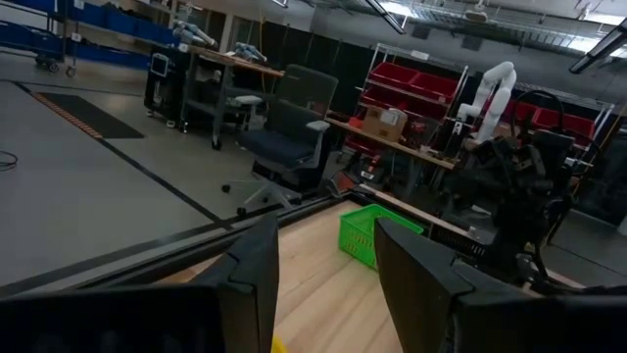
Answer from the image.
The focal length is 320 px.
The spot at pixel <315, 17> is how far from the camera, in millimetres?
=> The depth is 5007 millimetres.
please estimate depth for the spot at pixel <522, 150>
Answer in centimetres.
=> That's 52.6 centimetres.
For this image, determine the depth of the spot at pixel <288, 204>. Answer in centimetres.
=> Close to 246.5 centimetres.
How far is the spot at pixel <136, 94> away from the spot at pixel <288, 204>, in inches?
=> Approximately 135.4 inches.
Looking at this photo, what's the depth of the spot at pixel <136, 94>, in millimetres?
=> The camera is 4529 millimetres from the spot at pixel <136, 94>.
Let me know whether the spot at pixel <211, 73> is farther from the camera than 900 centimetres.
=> no
